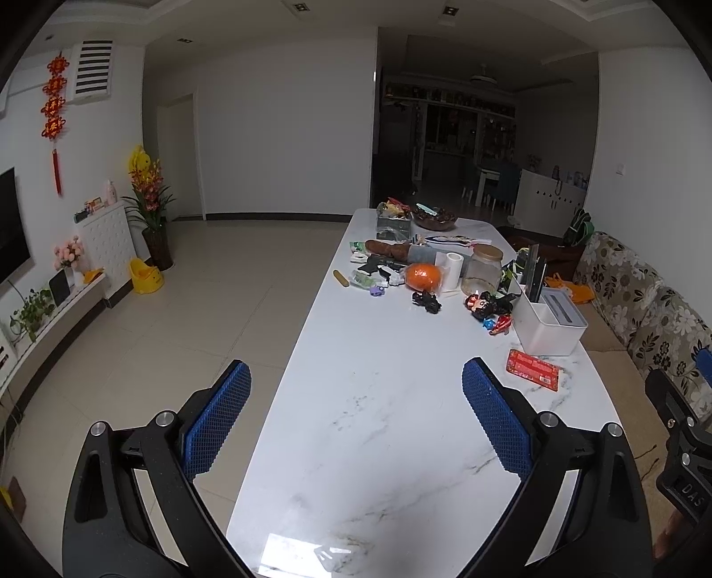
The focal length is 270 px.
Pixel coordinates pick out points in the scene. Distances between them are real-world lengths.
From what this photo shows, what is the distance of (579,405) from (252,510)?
691mm

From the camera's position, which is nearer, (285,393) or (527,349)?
(285,393)

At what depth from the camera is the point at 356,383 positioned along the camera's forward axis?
0.53 m

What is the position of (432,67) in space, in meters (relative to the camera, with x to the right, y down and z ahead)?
(1.453, -4.300, 3.881)

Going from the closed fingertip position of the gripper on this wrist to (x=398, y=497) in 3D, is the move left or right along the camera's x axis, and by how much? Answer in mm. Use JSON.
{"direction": "right", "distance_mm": 62}

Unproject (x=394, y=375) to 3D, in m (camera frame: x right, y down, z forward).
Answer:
(0.077, 0.181, 0.546)

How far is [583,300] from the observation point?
1.40 metres

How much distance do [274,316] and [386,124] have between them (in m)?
4.48

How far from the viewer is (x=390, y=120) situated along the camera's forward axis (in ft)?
14.93

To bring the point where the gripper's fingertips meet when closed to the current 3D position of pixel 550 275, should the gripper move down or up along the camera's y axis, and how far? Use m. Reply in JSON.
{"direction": "up", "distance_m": 0.138}

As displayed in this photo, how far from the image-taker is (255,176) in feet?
10.54

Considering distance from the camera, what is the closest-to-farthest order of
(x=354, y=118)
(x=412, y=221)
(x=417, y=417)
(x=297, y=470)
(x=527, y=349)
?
(x=297, y=470) → (x=417, y=417) → (x=527, y=349) → (x=412, y=221) → (x=354, y=118)

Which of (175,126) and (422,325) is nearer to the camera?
(422,325)

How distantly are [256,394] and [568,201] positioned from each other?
424.4cm

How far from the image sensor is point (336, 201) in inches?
131.58

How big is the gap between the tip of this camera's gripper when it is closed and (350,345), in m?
0.50

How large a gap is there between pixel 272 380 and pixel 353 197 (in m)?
2.55

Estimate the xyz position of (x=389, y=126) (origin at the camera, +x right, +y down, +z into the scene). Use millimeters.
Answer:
(601, -3146, 4600)

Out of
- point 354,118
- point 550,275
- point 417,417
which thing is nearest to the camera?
point 417,417

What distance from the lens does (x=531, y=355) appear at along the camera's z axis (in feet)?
1.90

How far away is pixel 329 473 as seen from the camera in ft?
1.19

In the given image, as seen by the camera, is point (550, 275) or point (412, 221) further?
point (550, 275)

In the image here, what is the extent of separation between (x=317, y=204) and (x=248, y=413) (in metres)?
2.77

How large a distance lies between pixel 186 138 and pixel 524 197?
4862 millimetres

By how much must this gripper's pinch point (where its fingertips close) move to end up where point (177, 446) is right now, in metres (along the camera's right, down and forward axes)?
(-0.055, 0.014, -0.070)

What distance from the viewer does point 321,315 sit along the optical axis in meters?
0.70

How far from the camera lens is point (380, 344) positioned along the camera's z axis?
624 millimetres
